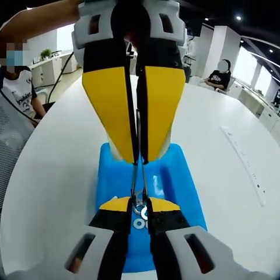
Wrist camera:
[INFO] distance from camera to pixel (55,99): 1.791 m
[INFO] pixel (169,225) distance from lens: 0.062 m
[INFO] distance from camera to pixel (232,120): 0.425 m
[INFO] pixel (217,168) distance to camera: 0.231 m
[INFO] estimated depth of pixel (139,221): 0.143 m
